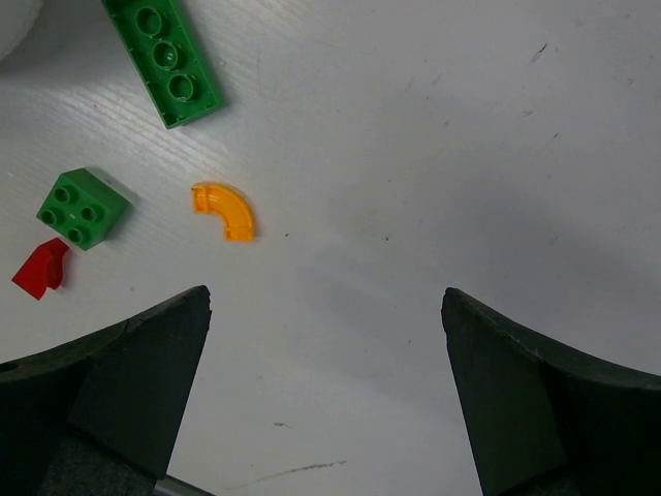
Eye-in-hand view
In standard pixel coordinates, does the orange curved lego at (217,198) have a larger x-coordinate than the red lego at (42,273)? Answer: Yes
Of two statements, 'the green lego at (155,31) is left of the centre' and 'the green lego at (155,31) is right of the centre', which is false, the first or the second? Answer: The second
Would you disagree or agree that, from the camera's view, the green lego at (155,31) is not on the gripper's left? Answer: Disagree
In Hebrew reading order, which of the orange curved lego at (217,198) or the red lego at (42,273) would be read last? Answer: The red lego
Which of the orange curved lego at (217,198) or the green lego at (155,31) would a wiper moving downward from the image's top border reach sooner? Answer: The green lego
